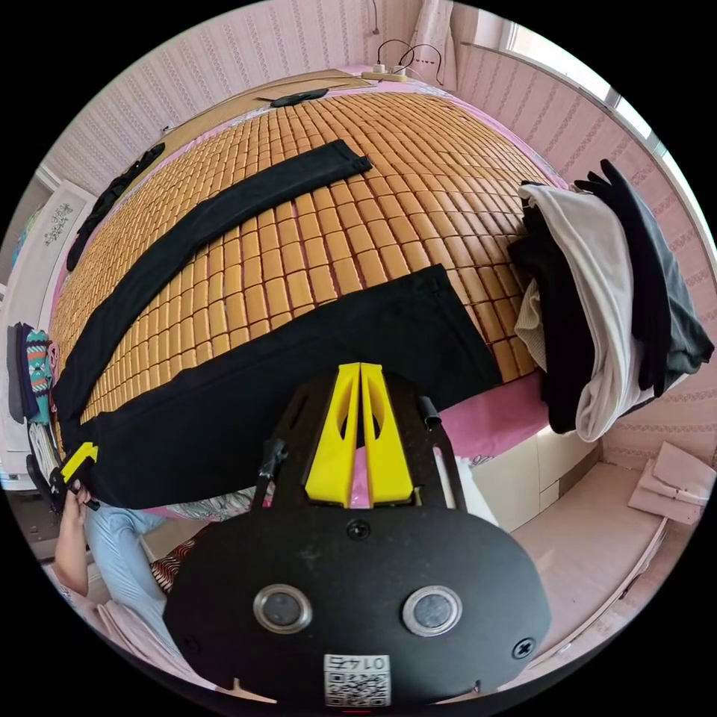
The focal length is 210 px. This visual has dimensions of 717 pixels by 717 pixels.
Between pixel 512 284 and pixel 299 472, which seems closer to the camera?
pixel 299 472

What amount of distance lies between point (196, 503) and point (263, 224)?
334mm

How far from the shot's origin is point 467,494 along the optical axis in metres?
0.055

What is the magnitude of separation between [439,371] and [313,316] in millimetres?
120

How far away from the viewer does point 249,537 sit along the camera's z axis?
40mm

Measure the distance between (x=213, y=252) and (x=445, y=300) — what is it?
268mm

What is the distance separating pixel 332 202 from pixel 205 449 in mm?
302

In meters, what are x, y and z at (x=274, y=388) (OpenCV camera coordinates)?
(-0.074, 0.019, 0.172)

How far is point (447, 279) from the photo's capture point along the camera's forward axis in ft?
0.585

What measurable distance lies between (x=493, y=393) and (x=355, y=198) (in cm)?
25.6

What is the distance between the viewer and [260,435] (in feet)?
0.555

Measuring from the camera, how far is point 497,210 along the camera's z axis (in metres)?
0.193

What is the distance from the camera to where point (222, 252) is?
0.643ft

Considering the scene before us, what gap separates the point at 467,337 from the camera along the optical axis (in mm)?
172

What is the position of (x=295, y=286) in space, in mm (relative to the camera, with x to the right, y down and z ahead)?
(-61, -77, 187)

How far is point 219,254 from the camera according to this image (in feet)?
0.641

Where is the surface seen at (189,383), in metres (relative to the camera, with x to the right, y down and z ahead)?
(-0.177, 0.018, 0.175)

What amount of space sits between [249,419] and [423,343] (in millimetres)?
167

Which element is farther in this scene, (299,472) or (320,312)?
(320,312)

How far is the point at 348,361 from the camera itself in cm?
17.2

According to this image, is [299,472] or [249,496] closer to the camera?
[299,472]
